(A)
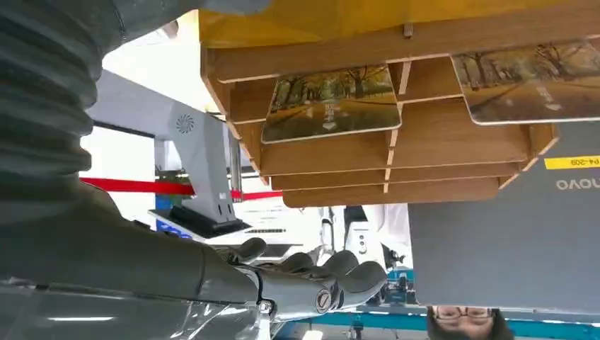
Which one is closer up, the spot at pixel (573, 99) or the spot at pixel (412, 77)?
the spot at pixel (573, 99)

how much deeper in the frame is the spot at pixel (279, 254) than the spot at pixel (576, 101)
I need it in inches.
309.8 inches

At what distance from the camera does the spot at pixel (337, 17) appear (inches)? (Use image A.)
6.1 inches

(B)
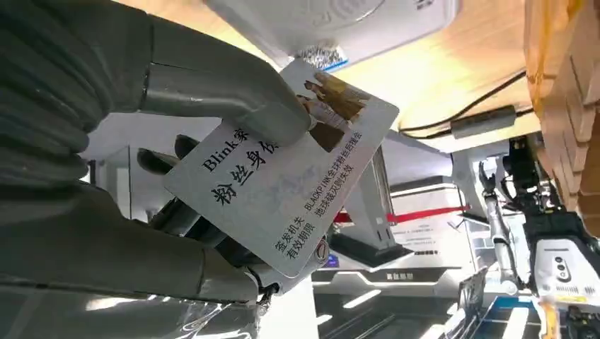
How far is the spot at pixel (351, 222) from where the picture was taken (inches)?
57.0 inches

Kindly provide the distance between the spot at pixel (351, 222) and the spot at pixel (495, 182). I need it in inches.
47.3 inches

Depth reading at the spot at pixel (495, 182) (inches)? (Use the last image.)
79.1 inches

